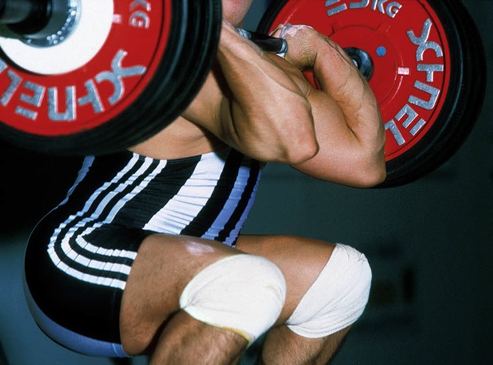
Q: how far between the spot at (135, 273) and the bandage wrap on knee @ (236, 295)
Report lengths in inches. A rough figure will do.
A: About 6 inches.
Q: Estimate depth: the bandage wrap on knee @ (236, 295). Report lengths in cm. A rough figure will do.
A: Depth: 128 centimeters.
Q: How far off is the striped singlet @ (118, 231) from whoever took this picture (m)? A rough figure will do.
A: Approximately 1.38 meters.
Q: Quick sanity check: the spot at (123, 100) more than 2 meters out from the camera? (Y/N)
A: N
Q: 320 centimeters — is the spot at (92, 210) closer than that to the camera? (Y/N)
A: Y
